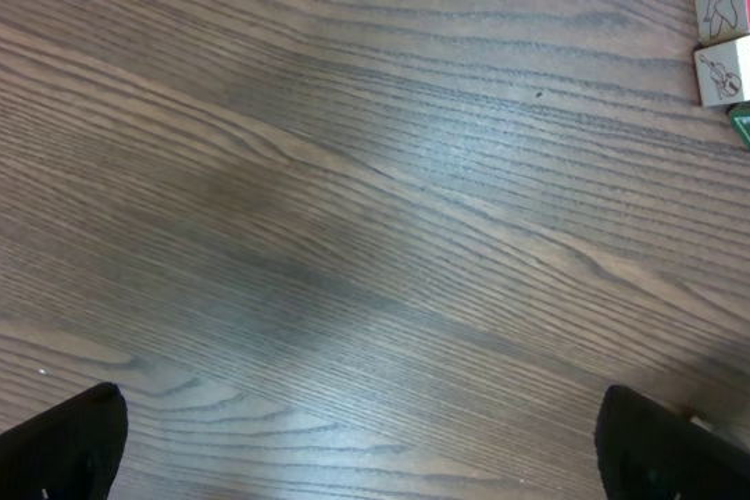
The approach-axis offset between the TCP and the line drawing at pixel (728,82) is 171 millimetres.
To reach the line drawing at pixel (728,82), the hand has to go right.
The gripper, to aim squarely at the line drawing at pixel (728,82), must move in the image up.
